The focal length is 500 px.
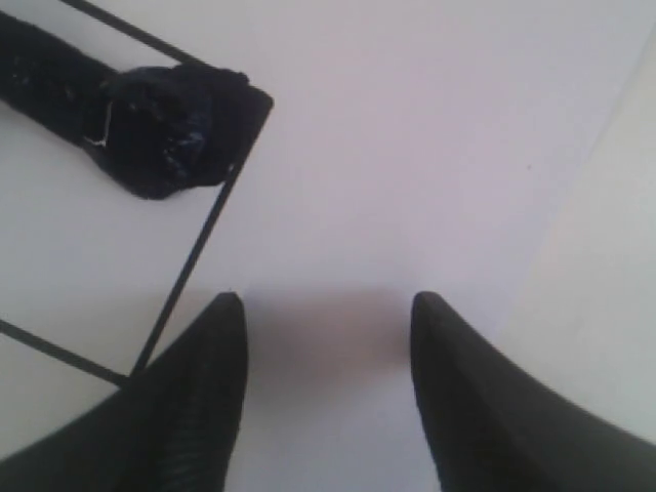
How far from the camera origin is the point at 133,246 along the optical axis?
13.3 centimetres

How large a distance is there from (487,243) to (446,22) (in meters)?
0.062

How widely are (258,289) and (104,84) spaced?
63 mm

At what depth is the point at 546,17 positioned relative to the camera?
14.1 cm

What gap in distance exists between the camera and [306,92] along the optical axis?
0.136m

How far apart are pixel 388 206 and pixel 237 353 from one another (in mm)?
56

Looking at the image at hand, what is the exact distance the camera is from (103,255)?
0.434 ft

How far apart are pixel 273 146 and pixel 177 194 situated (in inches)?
1.11

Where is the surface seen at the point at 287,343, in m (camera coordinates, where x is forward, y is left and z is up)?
(0.135, 0.010, -0.032)

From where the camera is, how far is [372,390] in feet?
0.445

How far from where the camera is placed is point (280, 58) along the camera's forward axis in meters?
0.136

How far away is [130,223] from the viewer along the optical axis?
13.3 centimetres

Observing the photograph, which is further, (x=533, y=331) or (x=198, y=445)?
(x=533, y=331)

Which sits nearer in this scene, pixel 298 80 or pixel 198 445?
pixel 198 445

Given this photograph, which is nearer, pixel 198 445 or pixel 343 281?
pixel 198 445

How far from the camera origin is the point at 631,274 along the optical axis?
14.1 centimetres

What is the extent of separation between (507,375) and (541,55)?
9.6 cm

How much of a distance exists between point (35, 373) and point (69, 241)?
0.035 meters

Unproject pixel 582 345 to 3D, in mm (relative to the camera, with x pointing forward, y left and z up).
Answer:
(139, -70, -33)

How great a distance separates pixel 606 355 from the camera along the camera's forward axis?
140 millimetres

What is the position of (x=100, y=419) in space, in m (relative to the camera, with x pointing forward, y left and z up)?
(0.071, 0.032, -0.027)
